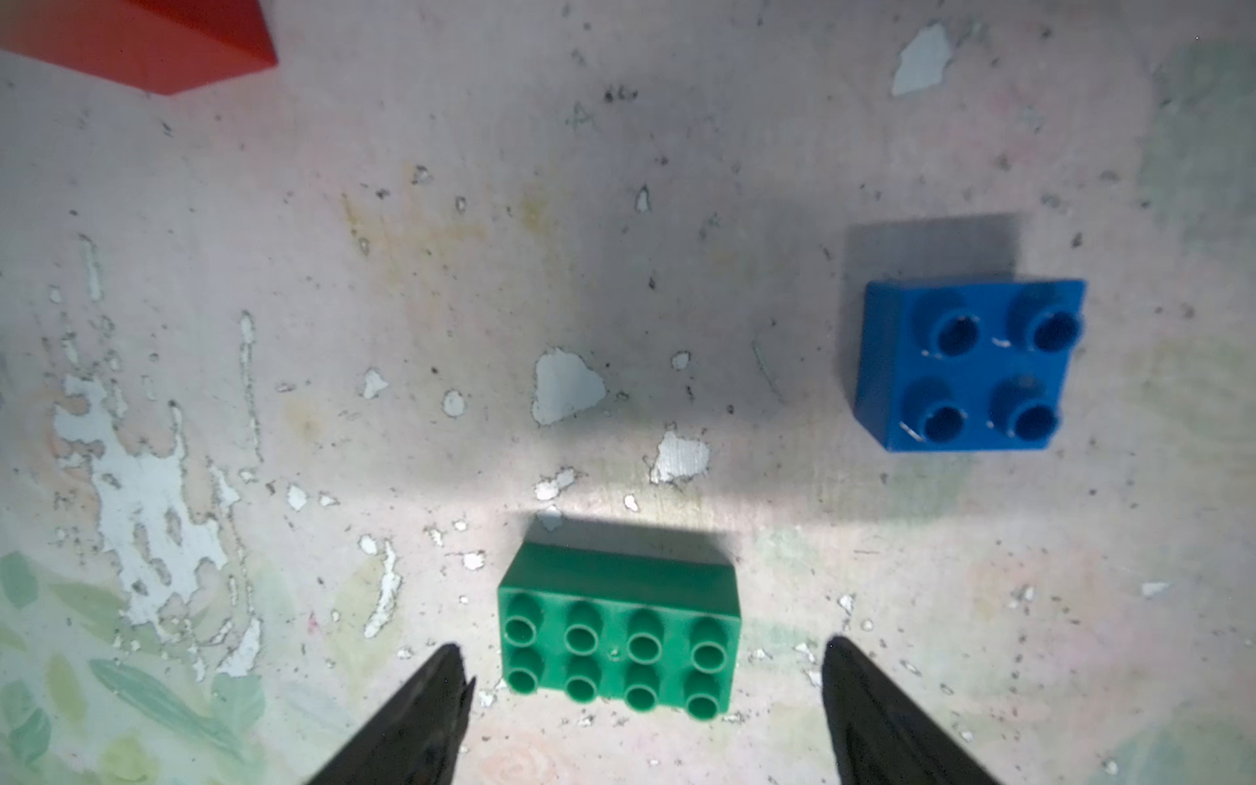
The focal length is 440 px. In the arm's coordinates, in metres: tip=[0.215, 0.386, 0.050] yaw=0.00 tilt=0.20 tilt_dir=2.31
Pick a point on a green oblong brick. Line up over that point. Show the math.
Green oblong brick: at (619, 640)
Spot straight below the gripper: (650, 572)
Offset right in the picture ≈ -0.007 m
Offset up in the picture ≈ -0.015 m
Picture right, in the arm's axes = (cos(yaw), sin(yaw)) = (cos(0.00), sin(0.00)) = (1.000, 0.000)
Picture up, in the arm's axes = (-sin(yaw), cos(yaw)) = (0.000, 1.000)
Move = offset right · picture right + offset up · picture up = -0.007 · (1.000, 0.000) + (-0.015) · (0.000, 1.000) = (-0.007, -0.015) m
New position = tip + move = (0.215, 0.386) + (-0.007, -0.015) = (0.208, 0.371) m
Length of the move = √((-0.007)² + (-0.015)²) = 0.017 m
Lined up to begin with (within 0.02 m)? 0.017 < 0.02, so yes
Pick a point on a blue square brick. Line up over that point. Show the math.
Blue square brick: at (965, 364)
Spot straight below the gripper: (650, 572)
Offset right in the picture ≈ 0.063 m
Offset up in the picture ≈ 0.058 m
Picture right, in the arm's axes = (cos(yaw), sin(yaw)) = (cos(0.00), sin(0.00)) = (1.000, 0.000)
Picture up, in the arm's axes = (-sin(yaw), cos(yaw)) = (0.000, 1.000)
Move = offset right · picture right + offset up · picture up = 0.063 · (1.000, 0.000) + 0.058 · (0.000, 1.000) = (0.063, 0.058) m
New position = tip + move = (0.215, 0.386) + (0.063, 0.058) = (0.278, 0.444) m
Length of the move = √(0.063² + 0.058²) = 0.086 m
Lined up to begin with (within 0.02 m)? 0.086 ≥ 0.02, so no
